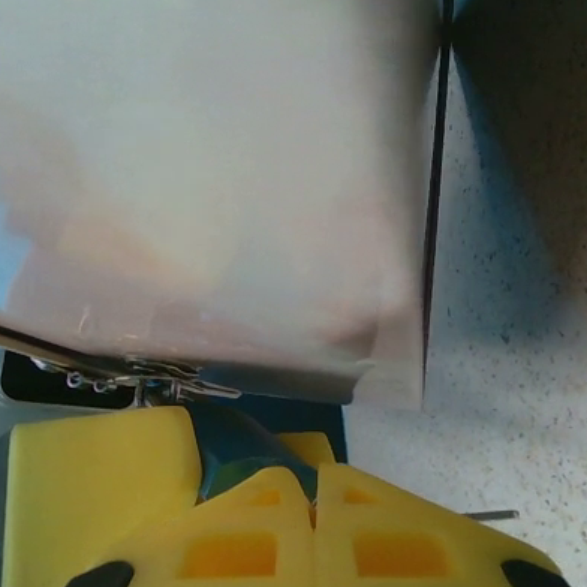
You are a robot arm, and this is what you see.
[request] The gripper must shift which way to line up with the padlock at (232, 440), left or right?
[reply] I'd say left.
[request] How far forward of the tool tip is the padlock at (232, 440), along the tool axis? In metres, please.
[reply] About 0.010 metres, forward only.
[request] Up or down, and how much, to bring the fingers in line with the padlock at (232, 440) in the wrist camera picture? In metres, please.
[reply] Offset is 0.003 metres up.
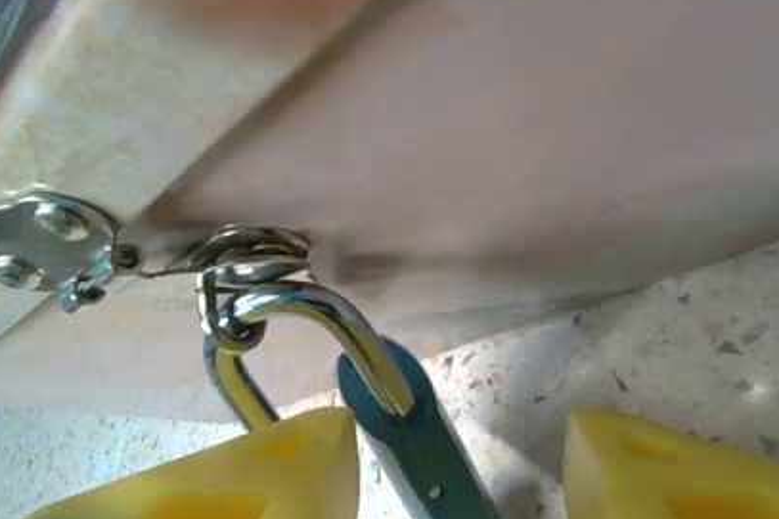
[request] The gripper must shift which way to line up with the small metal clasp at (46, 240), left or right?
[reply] I'd say left.
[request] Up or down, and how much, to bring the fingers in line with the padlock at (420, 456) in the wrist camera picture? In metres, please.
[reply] Offset is 0.006 metres down.
